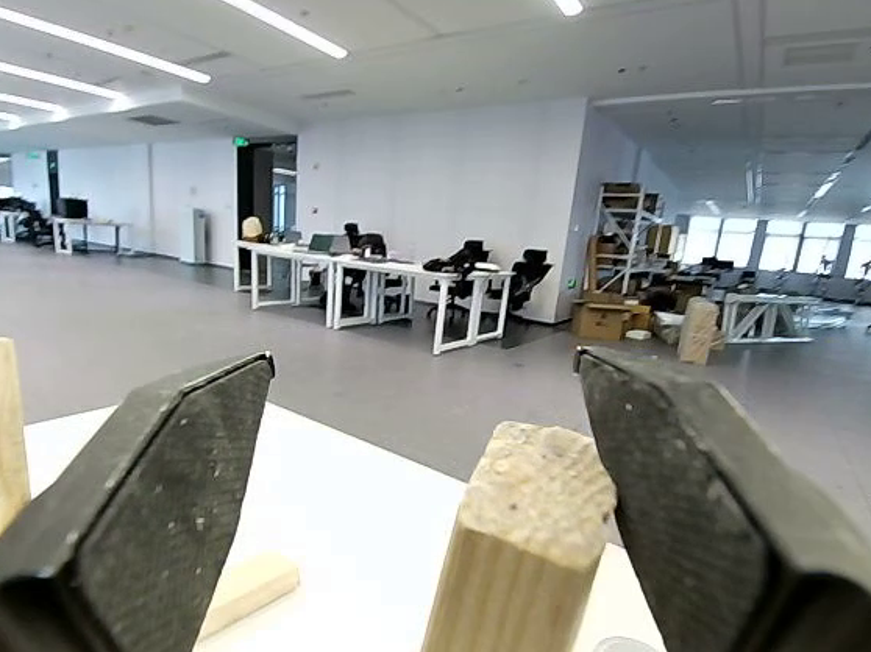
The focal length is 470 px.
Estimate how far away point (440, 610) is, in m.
0.084
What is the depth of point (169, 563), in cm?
6.3
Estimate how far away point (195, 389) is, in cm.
7.0
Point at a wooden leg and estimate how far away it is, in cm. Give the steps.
Pixel: (526, 548)
Edges: (449, 543), (593, 581)
Size in the image = sqrt((593 - 449)**2 + (581 - 543)**2) = 149 px
True size ~ 2.3 cm
Depth = focal length * true size / size in the image = 470 * 2.3 / 149 = 7.3 cm
